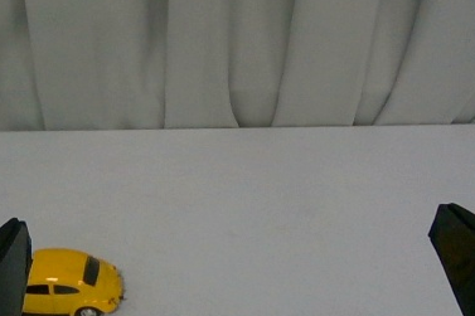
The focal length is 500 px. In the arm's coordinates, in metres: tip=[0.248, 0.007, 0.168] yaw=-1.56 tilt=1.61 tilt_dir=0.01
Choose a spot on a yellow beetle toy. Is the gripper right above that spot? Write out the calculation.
Yellow beetle toy: at (67, 285)
Spot straight below the gripper: below the image
Gap right in the image ≈ -0.084 m
Gap up in the image ≈ 0.175 m
Image right, in the arm's axes = (cos(yaw), sin(yaw)) = (cos(-1.56), sin(-1.56)) = (0.011, -1.000)
Image up, in the arm's axes = (-sin(yaw), cos(yaw)) = (1.000, 0.011)
Move = gap right × image right + gap up × image up = -0.084 × (0.011, -1.000) + 0.175 × (1.000, 0.011) = (0.174, 0.086) m
Target = tip + move = (0.248, 0.007) + (0.174, 0.086) = (0.422, 0.093) m
Length of the move = √(0.174² + 0.086²) = 0.194 m
Lined up (within 0.02 m)? 0.194 ≥ 0.02, so no
